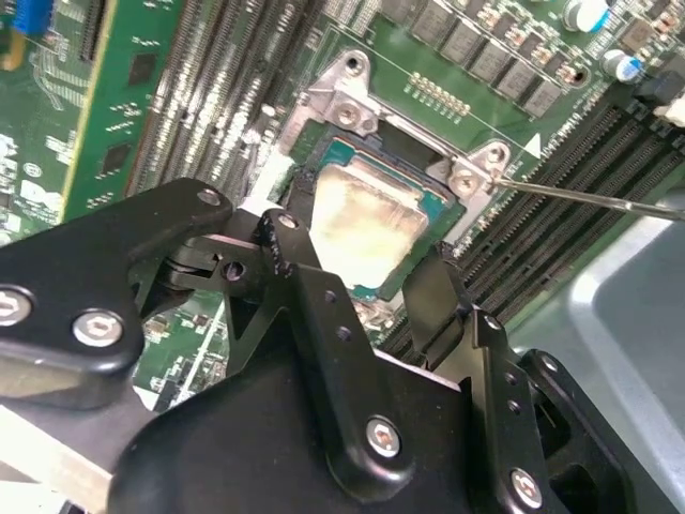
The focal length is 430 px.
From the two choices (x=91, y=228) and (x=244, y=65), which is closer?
(x=91, y=228)

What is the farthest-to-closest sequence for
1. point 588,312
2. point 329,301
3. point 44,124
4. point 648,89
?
point 588,312
point 44,124
point 648,89
point 329,301

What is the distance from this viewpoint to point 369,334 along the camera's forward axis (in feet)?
0.632

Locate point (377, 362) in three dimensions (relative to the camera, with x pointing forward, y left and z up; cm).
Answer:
(7.6, -0.7, -1.9)

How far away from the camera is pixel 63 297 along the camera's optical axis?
6.1 centimetres

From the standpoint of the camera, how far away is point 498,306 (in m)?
0.180

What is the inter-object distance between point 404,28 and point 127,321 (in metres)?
0.107

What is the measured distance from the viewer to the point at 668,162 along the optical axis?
0.462ft

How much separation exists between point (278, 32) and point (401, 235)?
76 mm

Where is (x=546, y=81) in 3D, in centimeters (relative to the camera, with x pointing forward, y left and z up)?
(12.5, -6.1, 5.1)

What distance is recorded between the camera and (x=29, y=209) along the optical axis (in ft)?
0.525

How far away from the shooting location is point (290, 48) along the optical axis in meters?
0.126

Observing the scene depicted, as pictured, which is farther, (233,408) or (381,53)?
(381,53)

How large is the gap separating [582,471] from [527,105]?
100 mm

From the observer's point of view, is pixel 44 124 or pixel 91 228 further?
pixel 44 124

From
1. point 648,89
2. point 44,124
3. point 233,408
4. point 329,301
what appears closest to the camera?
point 233,408

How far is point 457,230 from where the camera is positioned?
0.524 ft

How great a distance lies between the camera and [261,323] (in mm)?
97

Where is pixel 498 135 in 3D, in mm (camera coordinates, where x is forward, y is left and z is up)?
(140, -52, 39)

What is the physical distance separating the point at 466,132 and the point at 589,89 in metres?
0.039

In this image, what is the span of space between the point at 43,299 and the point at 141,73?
0.081 meters

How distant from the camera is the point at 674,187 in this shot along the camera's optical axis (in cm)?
14.7

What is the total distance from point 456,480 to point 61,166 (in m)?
0.159
